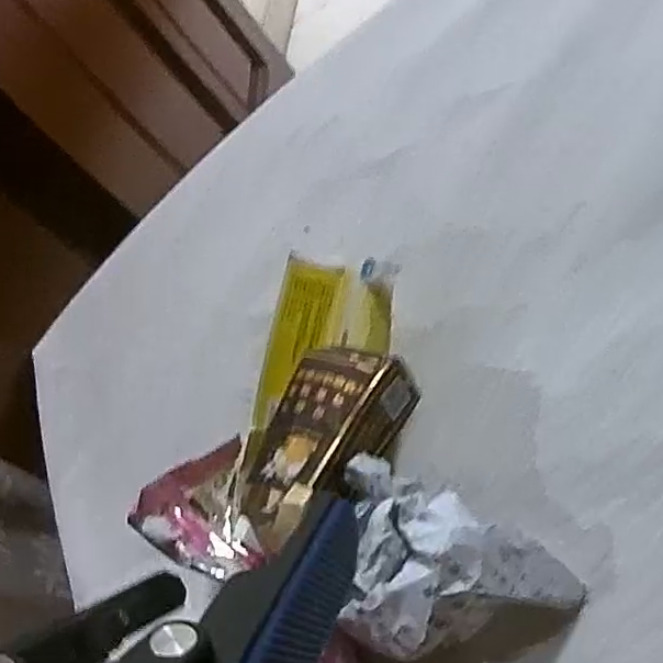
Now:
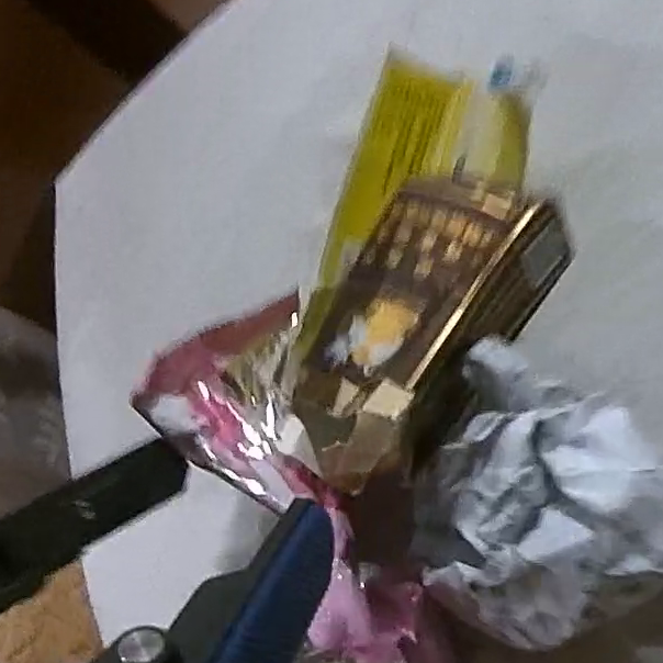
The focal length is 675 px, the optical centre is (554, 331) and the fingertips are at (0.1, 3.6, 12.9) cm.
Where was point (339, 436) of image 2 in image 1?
[269, 521]
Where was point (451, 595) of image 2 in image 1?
[350, 624]
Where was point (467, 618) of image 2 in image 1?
[363, 639]
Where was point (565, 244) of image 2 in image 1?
[412, 388]
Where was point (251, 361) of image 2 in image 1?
[210, 490]
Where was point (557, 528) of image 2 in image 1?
[410, 570]
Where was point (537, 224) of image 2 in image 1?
[389, 376]
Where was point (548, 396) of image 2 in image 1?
[404, 490]
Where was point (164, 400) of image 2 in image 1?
[149, 519]
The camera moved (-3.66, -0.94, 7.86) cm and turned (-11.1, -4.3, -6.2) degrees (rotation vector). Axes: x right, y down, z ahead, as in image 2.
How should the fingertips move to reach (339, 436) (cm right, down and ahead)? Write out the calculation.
Match in image 1: (269, 521)
Lens distortion: too large to triangulate
Estimated depth: about 14.7 cm
Right of the camera: about -4.9 cm
Down from the camera: about 2.4 cm
Offset = (right, down, depth) - fingertips = (-4.9, 2.4, 14.7) - (0.1, 3.6, 12.9) = (-5.0, -1.2, 1.8) cm
Between the fingers? no
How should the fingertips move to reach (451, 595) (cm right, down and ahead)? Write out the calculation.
Match in image 1: (350, 624)
Lens distortion: too large to triangulate
Estimated depth: about 13.6 cm
Right of the camera: about -2.2 cm
Down from the camera: about 5.7 cm
Offset = (right, down, depth) - fingertips = (-2.2, 5.7, 13.6) - (0.1, 3.6, 12.9) = (-2.3, 2.1, 0.7) cm
Between the fingers? no
